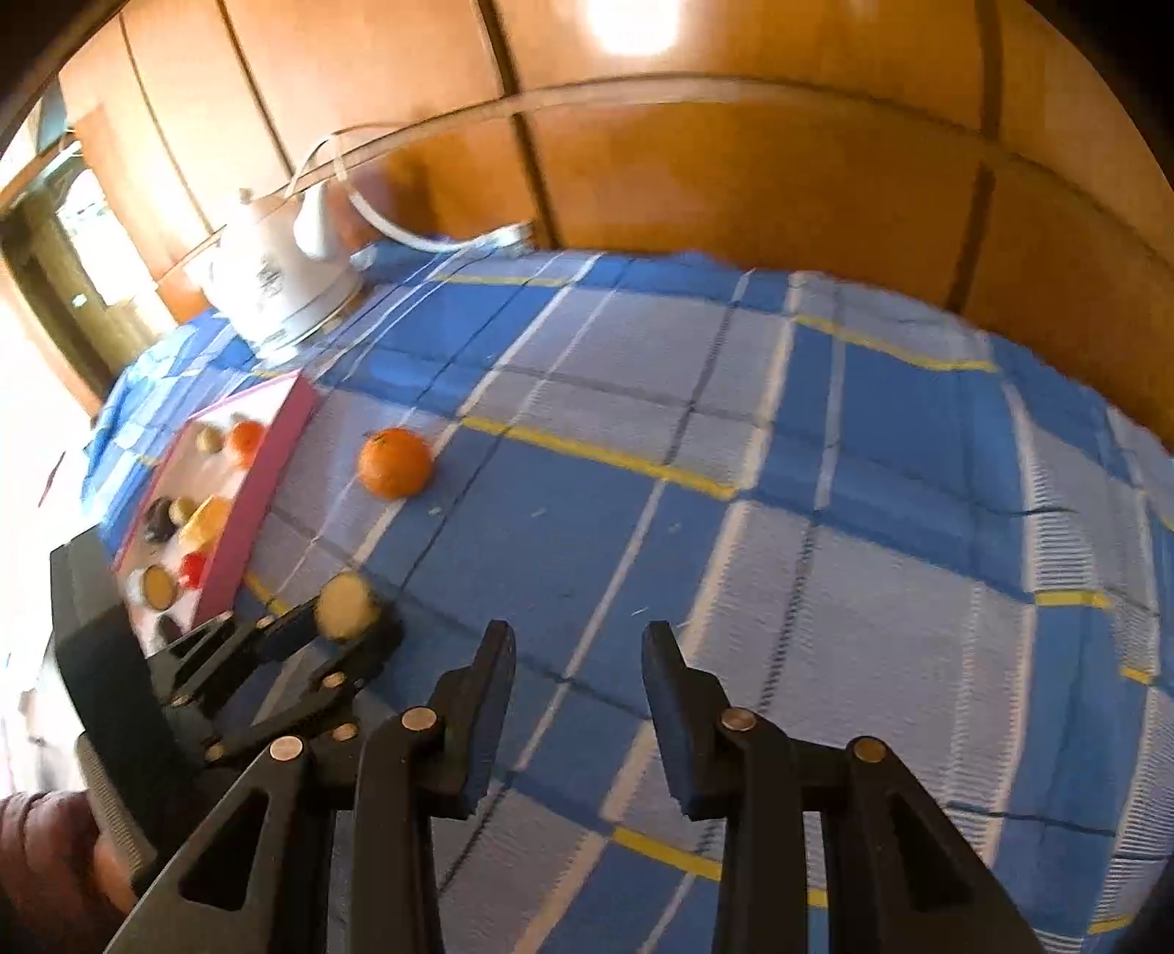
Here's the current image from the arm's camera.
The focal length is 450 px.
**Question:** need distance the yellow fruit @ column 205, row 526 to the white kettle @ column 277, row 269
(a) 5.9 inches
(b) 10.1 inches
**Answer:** b

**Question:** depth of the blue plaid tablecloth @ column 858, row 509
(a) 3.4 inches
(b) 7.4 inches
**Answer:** b

